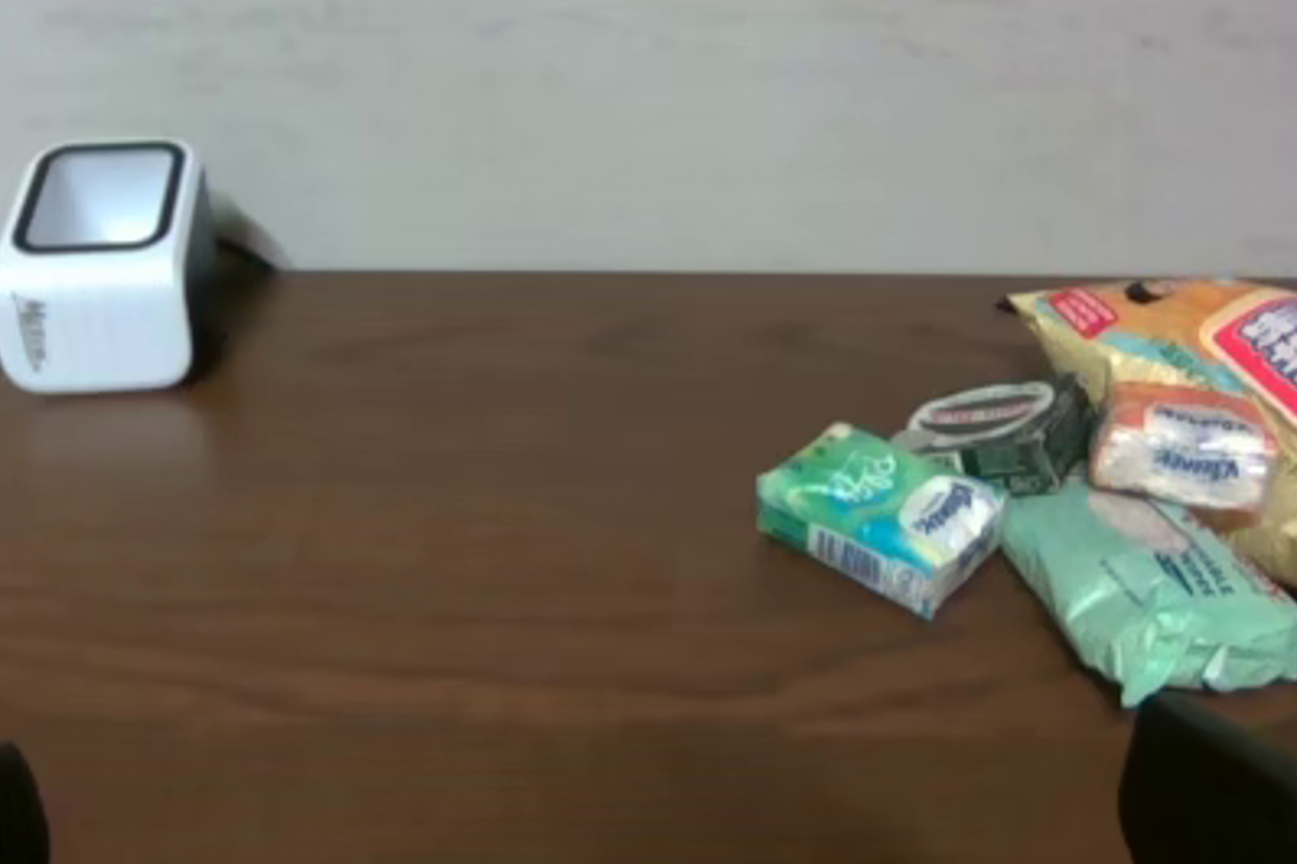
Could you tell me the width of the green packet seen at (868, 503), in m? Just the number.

0.050

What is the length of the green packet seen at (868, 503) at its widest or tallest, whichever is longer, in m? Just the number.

0.076

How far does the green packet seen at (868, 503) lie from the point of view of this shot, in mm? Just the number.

374

